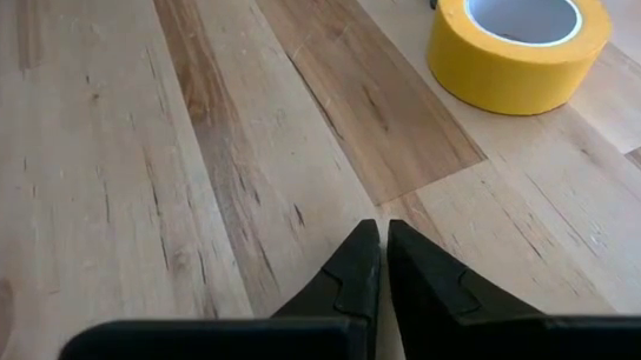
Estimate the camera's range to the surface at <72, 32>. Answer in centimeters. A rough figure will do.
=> It's roughly 18cm from the lens.
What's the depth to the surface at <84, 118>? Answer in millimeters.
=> 148mm from the camera.
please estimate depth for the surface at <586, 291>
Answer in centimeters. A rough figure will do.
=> The depth is 10cm.
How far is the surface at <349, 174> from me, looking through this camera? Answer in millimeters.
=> Maybe 127mm.
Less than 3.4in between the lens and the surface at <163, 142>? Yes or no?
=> No
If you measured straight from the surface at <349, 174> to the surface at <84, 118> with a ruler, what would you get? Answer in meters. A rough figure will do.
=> Roughly 0.10m in a straight line.
